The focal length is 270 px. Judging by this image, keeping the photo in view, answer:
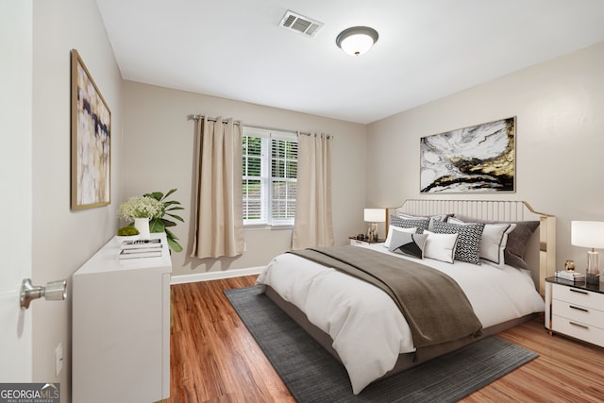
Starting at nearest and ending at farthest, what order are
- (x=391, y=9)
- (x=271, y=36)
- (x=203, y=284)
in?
(x=391, y=9), (x=271, y=36), (x=203, y=284)

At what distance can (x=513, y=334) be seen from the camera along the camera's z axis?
2.44 m

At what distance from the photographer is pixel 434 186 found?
3.94 metres

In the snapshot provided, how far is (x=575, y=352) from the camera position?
2156mm

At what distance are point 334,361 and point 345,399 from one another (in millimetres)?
366

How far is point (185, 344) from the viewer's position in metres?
2.27

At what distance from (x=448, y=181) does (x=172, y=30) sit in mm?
3640

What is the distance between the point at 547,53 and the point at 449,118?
118cm

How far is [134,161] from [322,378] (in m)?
3.32

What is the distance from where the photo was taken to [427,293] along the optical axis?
2.04 metres

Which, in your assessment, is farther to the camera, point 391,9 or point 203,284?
point 203,284

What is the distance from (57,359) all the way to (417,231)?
3241 mm

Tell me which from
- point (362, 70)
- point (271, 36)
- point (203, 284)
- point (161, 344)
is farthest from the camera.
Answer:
point (203, 284)

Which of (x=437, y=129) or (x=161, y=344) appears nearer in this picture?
(x=161, y=344)

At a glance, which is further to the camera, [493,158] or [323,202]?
[323,202]

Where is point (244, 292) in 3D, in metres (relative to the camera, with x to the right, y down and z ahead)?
(-0.72, 1.14, 3.47)

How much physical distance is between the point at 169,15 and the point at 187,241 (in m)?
2.68

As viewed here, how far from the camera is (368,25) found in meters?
2.31

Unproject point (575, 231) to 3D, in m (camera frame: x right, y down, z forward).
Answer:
(2.33, 0.26, 2.35)

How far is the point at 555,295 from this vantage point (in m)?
2.40

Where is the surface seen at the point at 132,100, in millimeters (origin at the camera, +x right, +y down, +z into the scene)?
(-2174, -1296, 3527)

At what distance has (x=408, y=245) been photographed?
2.99 meters

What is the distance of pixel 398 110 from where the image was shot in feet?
14.8
